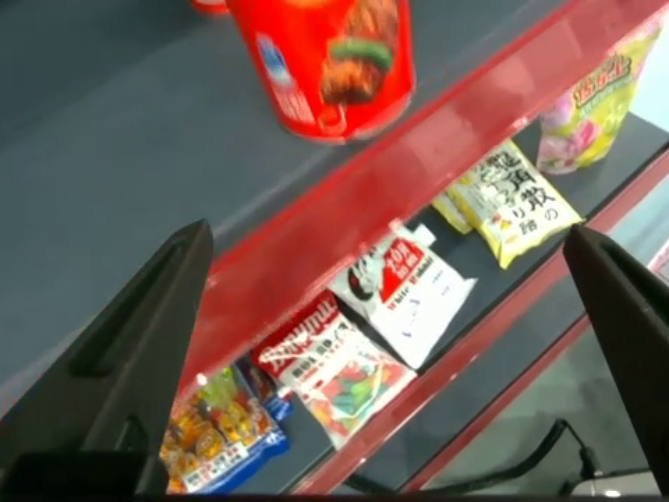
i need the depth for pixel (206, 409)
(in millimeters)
Around 558 millimeters

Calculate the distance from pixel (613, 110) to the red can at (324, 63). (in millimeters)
Around 592 millimeters

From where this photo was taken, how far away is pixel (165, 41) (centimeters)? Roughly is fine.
Around 27 centimeters

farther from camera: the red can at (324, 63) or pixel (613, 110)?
Pixel (613, 110)

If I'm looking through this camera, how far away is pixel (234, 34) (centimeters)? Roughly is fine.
Around 25 centimeters

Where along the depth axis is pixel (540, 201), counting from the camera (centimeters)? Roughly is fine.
Around 61 centimeters

